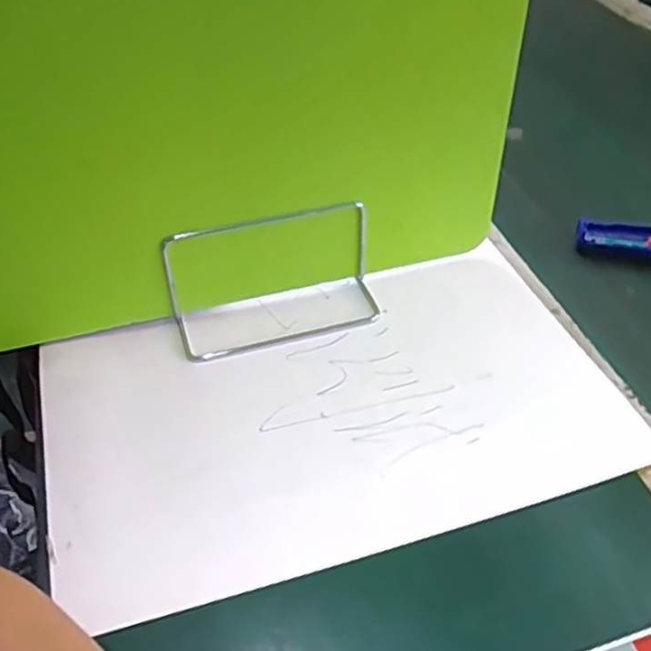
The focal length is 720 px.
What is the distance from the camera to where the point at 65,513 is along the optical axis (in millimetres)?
418

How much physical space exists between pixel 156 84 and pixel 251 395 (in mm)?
248

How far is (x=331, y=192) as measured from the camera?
501 mm

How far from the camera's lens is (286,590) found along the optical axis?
389 mm

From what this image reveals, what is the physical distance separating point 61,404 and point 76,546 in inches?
4.57

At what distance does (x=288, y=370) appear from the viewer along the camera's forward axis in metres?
0.507

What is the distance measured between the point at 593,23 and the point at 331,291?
70.1cm

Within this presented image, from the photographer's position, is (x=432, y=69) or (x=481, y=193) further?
(x=481, y=193)

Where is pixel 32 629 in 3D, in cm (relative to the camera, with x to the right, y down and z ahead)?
(-12.7, 13.1, 31.0)

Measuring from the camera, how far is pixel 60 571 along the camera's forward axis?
1.310ft

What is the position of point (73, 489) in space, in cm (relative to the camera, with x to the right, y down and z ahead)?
(-15.2, 9.9, 43.4)

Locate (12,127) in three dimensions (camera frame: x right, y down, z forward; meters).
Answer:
(-0.144, -0.091, 0.333)

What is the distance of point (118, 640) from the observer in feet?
1.202

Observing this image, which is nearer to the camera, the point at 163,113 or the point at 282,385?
the point at 163,113

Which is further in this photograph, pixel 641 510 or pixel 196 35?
pixel 641 510

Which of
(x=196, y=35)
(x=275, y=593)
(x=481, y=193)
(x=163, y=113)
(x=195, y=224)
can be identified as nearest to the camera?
(x=196, y=35)

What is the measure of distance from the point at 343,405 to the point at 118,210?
19.2 cm

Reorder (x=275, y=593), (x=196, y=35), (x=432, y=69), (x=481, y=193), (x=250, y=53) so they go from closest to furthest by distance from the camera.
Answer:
(x=196, y=35)
(x=250, y=53)
(x=275, y=593)
(x=432, y=69)
(x=481, y=193)

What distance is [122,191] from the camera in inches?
16.72

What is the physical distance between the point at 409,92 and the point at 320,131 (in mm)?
64

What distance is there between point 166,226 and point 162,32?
26.4 centimetres

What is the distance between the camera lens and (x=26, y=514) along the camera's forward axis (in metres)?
0.835

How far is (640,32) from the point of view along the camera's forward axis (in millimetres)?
999
